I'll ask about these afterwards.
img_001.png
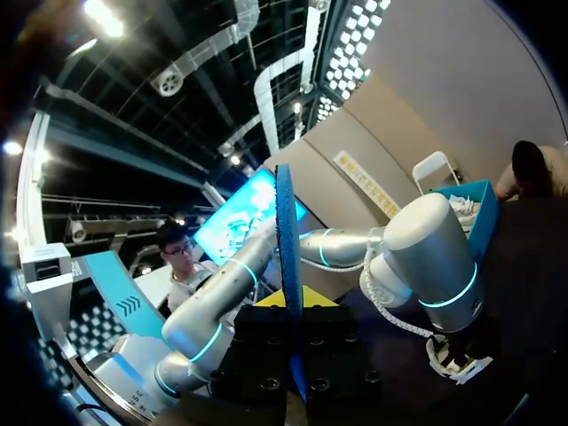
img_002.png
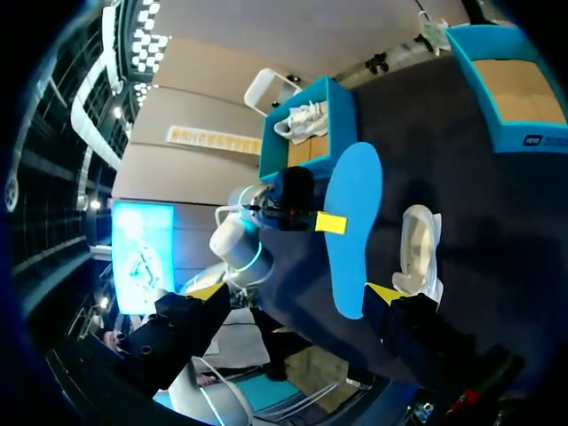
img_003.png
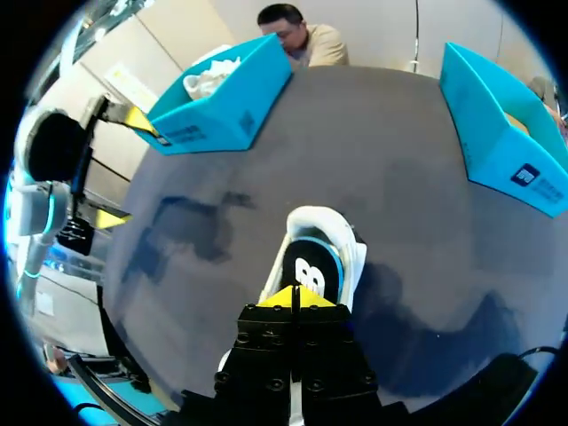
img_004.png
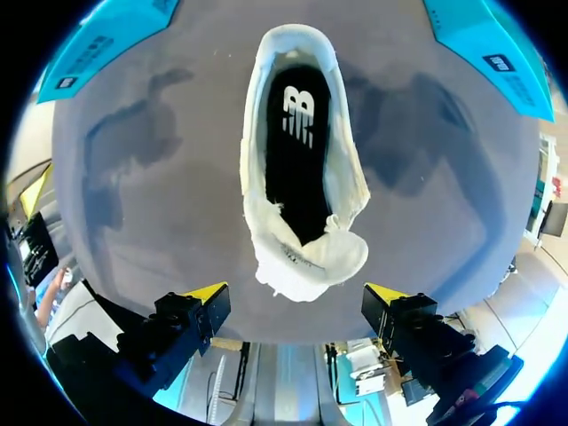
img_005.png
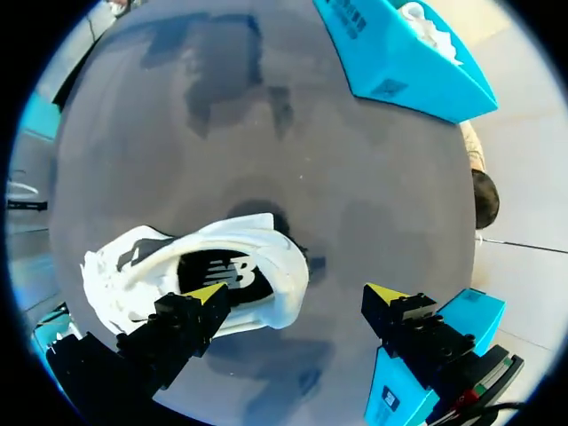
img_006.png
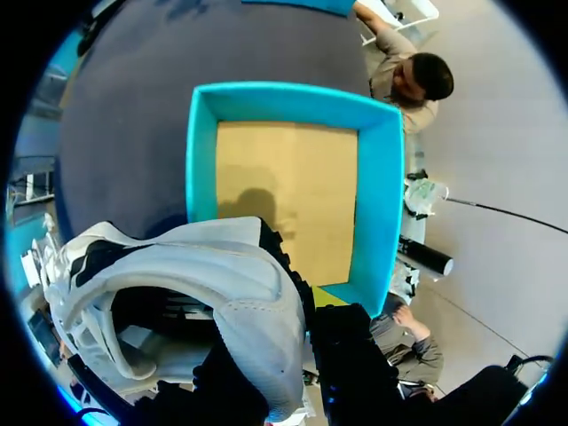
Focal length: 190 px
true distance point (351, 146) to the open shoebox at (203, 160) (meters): 0.29
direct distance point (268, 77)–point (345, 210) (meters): 0.33
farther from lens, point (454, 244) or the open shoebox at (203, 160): point (454, 244)
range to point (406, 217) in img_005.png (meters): 0.24
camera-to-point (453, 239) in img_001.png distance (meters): 0.14
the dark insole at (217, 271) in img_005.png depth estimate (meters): 0.15
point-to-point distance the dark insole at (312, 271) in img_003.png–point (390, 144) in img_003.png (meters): 0.25
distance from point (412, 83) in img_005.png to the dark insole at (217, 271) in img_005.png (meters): 0.32
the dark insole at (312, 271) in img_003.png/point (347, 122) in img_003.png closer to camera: dark insole at (312, 271) in img_003.png
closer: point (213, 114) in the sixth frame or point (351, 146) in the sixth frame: point (213, 114) in the sixth frame
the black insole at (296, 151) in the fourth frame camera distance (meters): 0.17
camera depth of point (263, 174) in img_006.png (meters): 0.34
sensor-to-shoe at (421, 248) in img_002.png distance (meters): 0.35
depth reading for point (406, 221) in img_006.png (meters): 1.40
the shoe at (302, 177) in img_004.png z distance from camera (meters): 0.18
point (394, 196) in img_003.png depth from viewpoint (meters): 0.24
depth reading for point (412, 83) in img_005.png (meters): 0.17
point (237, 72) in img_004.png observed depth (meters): 0.16
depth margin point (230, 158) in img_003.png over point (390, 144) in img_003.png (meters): 0.09
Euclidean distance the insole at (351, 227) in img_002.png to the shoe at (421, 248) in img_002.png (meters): 0.25
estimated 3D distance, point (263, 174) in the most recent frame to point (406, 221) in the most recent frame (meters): 1.46
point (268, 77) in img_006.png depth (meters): 0.30
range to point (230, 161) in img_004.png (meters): 0.21
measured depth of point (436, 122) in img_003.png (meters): 0.25
